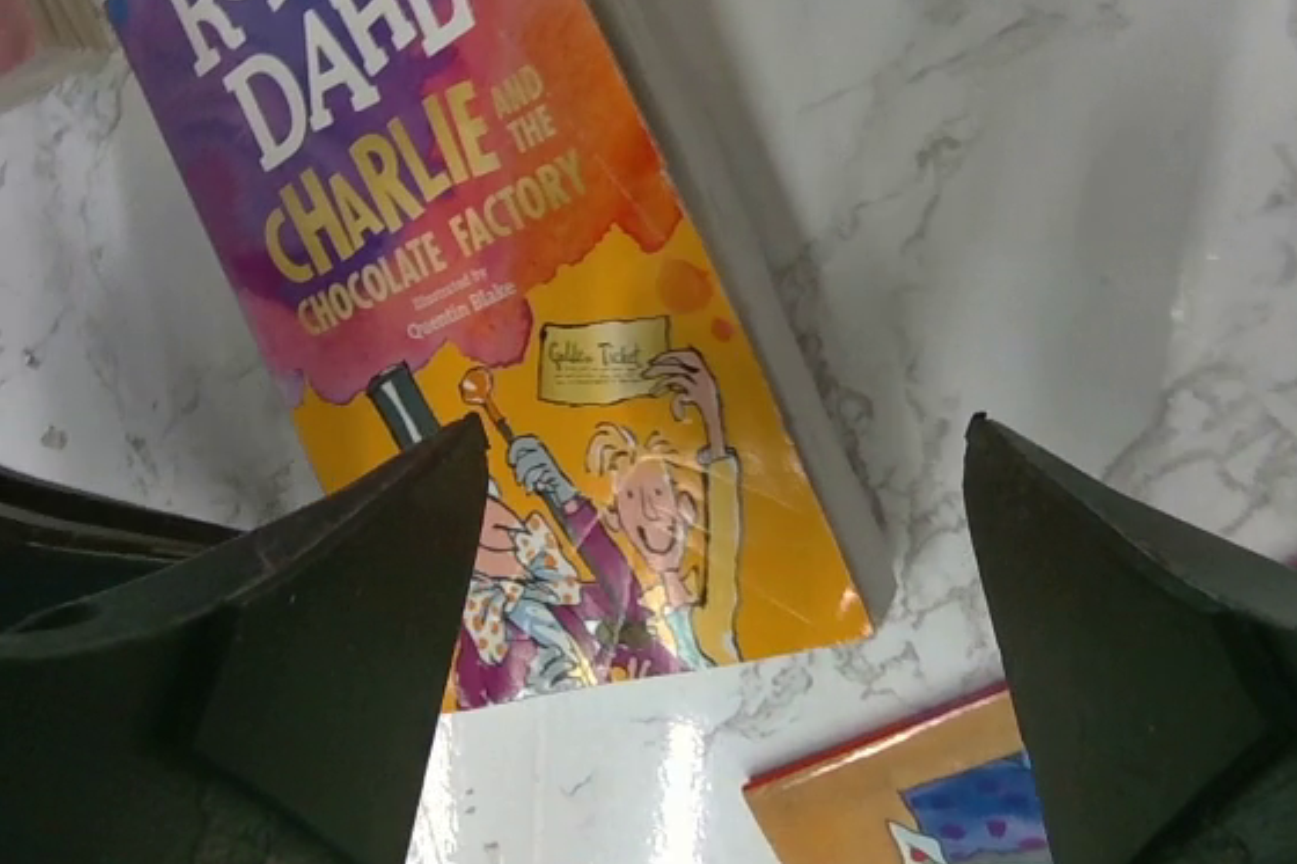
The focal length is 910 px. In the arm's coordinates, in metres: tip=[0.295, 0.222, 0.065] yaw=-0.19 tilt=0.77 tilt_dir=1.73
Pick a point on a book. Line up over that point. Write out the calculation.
Book: at (452, 216)
Spot straight below the gripper: (762, 411)
Gap right in the image ≈ -0.069 m
Gap up in the image ≈ 0.036 m
Image right, in the arm's axes = (cos(yaw), sin(yaw)) = (cos(-0.19), sin(-0.19)) = (0.982, -0.189)
Image up, in the arm's axes = (-sin(yaw), cos(yaw)) = (0.189, 0.982)
Move = gap right * image right + gap up * image up = -0.069 * (0.982, -0.189) + 0.036 * (0.189, 0.982) = (-0.061, 0.048) m
Goal = tip + move = (0.295, 0.222) + (-0.061, 0.048) = (0.234, 0.270) m
Distance to move = sqrt((-0.061)^2 + 0.048^2) = 0.078 m
Lined up to begin with (within 0.02 m)? 0.078 >= 0.02, so no
